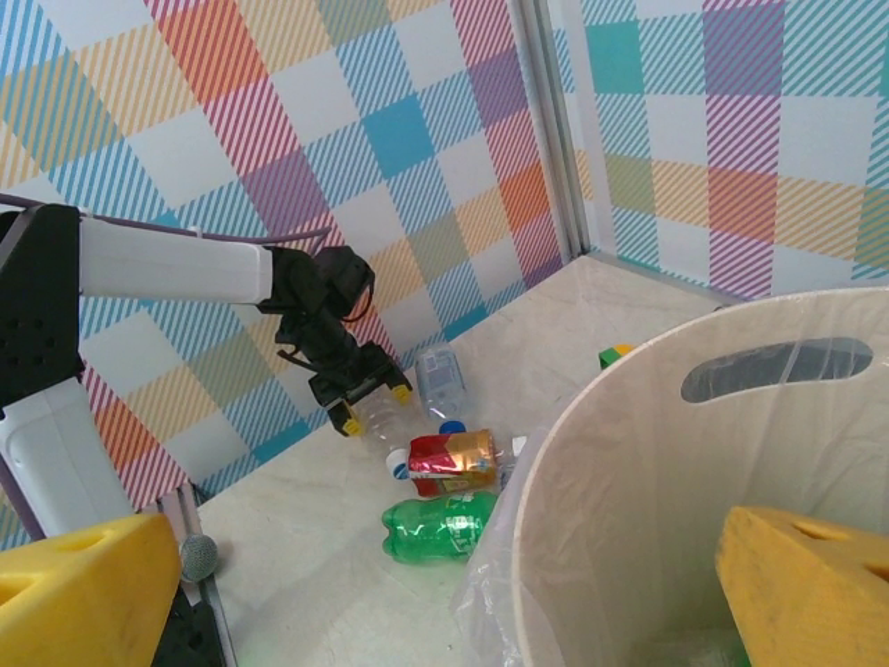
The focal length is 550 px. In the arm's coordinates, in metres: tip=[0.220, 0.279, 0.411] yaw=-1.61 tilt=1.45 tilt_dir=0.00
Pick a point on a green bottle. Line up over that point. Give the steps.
Green bottle: pixel (438, 525)
Where the gripper would land: below the image
Gap right in the image ≈ -0.105 m
Gap up in the image ≈ 0.272 m
Image right, in the arm's axes = (cos(yaw), sin(yaw)) = (cos(-1.61), sin(-1.61)) = (-0.039, -0.999)
Image up, in the arm's axes = (-sin(yaw), cos(yaw)) = (0.999, -0.039)
Move = gap right × image right + gap up × image up = -0.105 × (-0.039, -0.999) + 0.272 × (0.999, -0.039) = (0.276, 0.094) m
Goal = tip + move = (0.220, 0.279) + (0.276, 0.094) = (0.496, 0.373) m
Distance to move = √(0.276² + 0.094²) = 0.292 m
Already lined up (within 0.02 m)? 0.292 ≥ 0.02, so no
